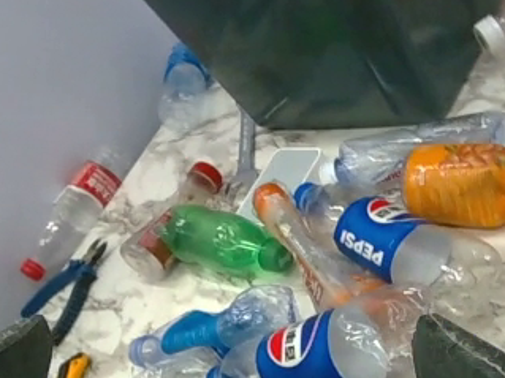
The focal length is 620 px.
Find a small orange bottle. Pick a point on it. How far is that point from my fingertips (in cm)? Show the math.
Where the fingertips would meet: pixel (229, 331), depth ≈ 14.9 cm
Small orange bottle: pixel (461, 185), depth ≈ 46.8 cm
Forward = object depth − fingertip depth = 46.8 − 14.9 = 31.9 cm
Right of the fingertips ≈ 16.3 cm
Down from the fingertips ≈ -6.8 cm
Distance = √(forward² + right² + down²) = √(31.9² + 16.3² + (-6.8)²) = 36.5 cm
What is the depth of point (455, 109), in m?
0.60
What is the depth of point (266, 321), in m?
0.49
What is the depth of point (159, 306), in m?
0.68
